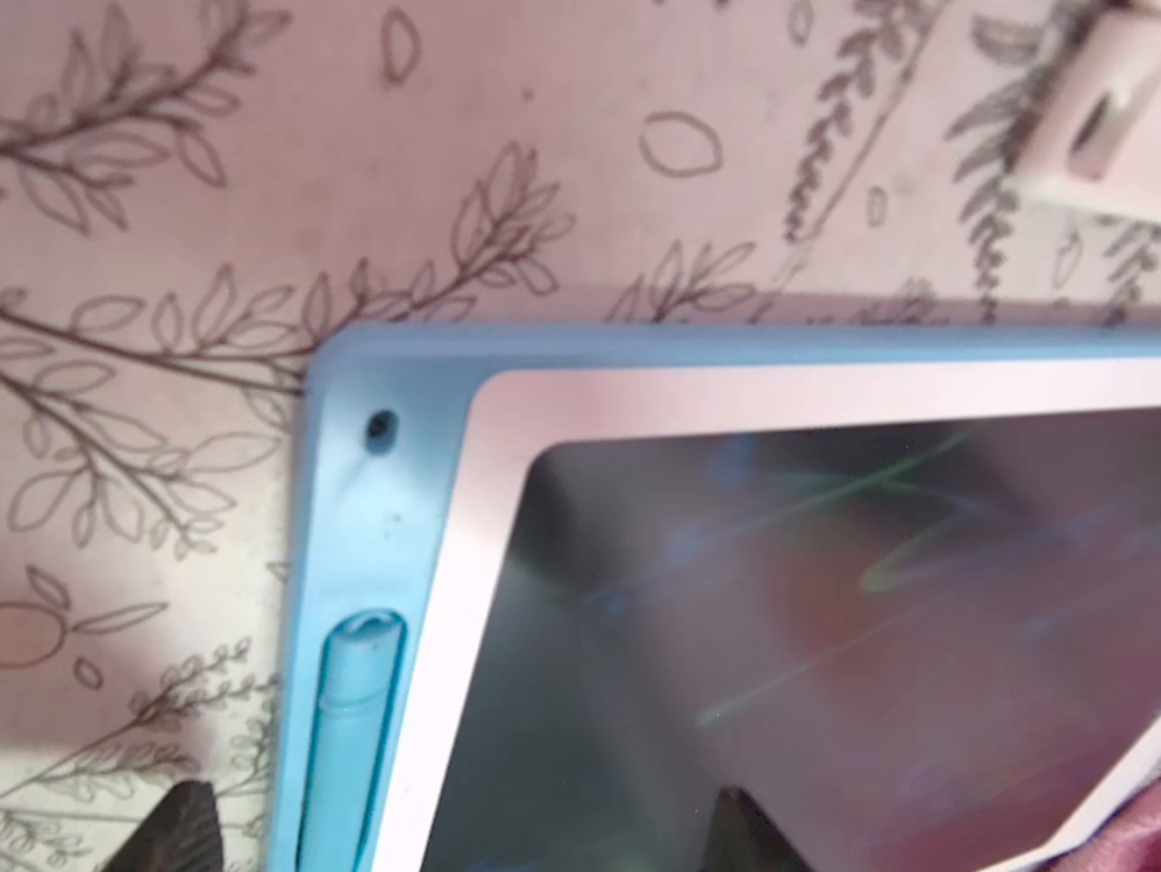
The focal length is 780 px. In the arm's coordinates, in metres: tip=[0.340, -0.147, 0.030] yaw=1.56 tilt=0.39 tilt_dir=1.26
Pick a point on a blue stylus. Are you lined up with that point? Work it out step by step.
Blue stylus: pixel (351, 737)
Where the gripper would land: (448, 713)
Error right in the picture: about -0.013 m
Error up in the picture: about 0.002 m
Picture right, in the arm's axes = (cos(yaw), sin(yaw)) = (cos(1.56), sin(1.56)) = (0.011, 1.000)
Picture up, in the arm's axes = (-sin(yaw), cos(yaw)) = (-1.000, 0.011)
Move = error right * picture right + error up * picture up = -0.013 * (0.011, 1.000) + 0.002 * (-1.000, 0.011) = (-0.002, -0.013) m
New position = tip + move = (0.340, -0.147) + (-0.002, -0.013) = (0.338, -0.160) m
Length of the move = sqrt((-0.002)^2 + (-0.013)^2) = 0.013 m
Lined up (within 0.02 m)? 0.013 < 0.02, so yes
